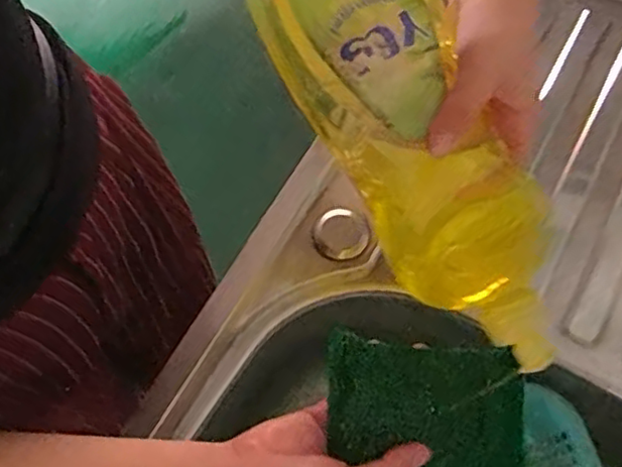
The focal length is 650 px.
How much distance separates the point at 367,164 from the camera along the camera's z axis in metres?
0.332

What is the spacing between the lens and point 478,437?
0.333 meters

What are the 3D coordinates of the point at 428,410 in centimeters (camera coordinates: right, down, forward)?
(6.0, 9.1, 33.4)

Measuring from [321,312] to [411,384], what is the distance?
0.646 feet

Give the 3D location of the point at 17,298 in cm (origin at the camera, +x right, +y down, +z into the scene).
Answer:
(-15.0, 3.3, 32.5)

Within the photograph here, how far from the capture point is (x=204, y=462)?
32.2 centimetres

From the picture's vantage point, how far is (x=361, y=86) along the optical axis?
0.327 meters

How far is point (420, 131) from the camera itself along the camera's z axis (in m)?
0.329

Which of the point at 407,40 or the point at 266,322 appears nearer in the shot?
the point at 407,40

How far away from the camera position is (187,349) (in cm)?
46.1

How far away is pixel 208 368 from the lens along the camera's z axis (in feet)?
1.338

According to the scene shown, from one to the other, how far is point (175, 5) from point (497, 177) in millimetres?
1632

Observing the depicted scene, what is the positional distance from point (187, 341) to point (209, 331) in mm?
18

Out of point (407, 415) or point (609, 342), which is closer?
point (407, 415)

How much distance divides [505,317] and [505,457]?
7.5cm

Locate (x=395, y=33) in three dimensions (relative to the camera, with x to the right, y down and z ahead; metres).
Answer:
(0.042, -0.099, 0.332)

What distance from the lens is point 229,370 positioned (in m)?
0.408

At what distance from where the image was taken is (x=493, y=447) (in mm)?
333

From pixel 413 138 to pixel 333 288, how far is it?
0.138 meters

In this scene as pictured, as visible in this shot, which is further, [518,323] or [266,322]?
[266,322]
